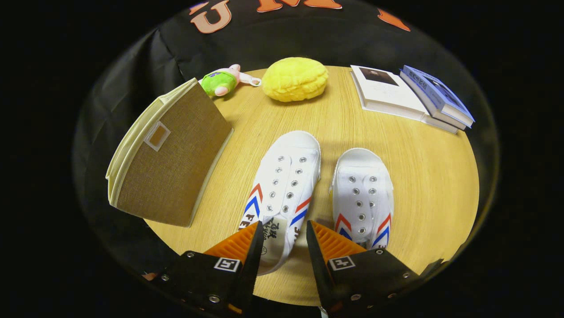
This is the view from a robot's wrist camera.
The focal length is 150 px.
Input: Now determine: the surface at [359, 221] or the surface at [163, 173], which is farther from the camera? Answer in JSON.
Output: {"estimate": "surface at [163, 173]"}
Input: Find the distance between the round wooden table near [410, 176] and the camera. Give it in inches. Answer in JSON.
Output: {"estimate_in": 6.6}
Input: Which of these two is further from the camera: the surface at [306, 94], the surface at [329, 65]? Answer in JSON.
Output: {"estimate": "surface at [329, 65]"}
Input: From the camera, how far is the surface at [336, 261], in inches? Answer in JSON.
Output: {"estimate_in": 2.3}
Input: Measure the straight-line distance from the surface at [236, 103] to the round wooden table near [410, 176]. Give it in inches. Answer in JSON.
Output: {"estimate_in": 18.5}
